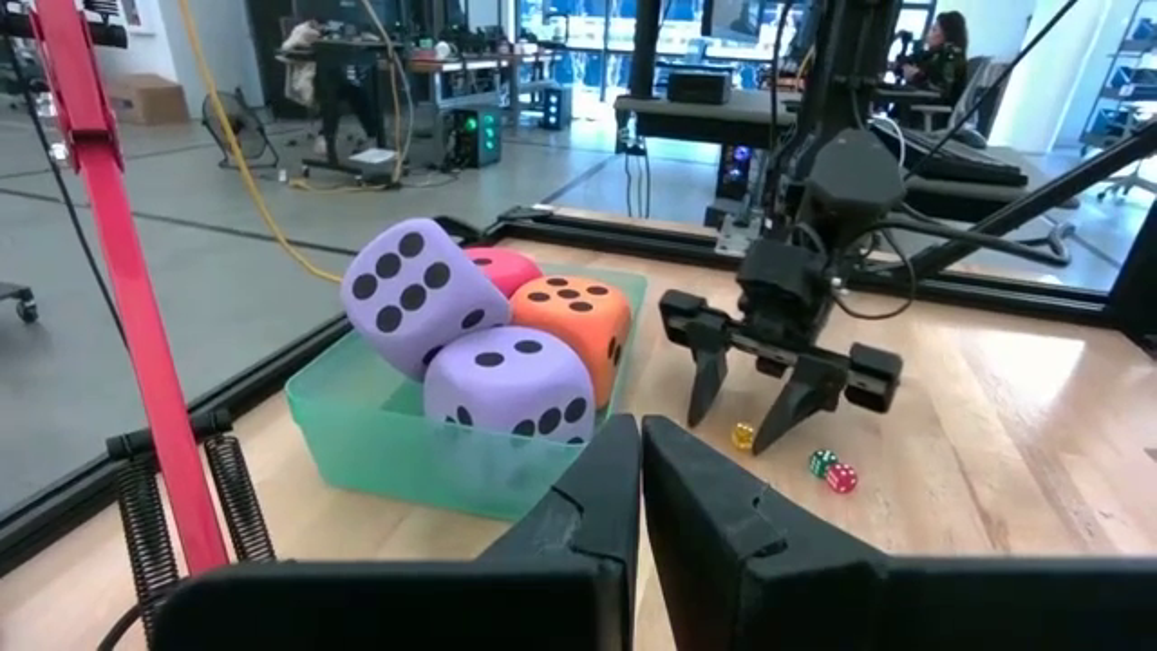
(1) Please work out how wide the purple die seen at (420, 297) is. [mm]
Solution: For the purple die seen at (420, 297), the width is 76 mm.
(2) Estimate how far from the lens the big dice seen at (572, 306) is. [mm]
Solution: The camera is separated from the big dice seen at (572, 306) by 416 mm.
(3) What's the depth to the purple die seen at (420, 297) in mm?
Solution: The depth of the purple die seen at (420, 297) is 347 mm.
